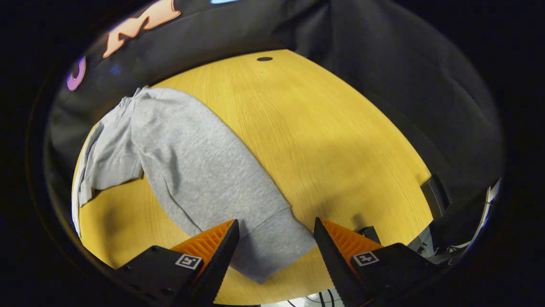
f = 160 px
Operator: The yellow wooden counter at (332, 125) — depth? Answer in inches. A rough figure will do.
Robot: Looks like 9 in.
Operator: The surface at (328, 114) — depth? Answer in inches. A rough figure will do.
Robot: Looks like 10 in.
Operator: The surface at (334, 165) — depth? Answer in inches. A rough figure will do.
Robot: Looks like 8 in.
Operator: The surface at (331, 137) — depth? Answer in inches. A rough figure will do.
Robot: Looks like 9 in.
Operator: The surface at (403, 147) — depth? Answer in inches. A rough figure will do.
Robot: Looks like 8 in.
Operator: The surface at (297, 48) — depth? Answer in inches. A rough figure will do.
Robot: Looks like 21 in.
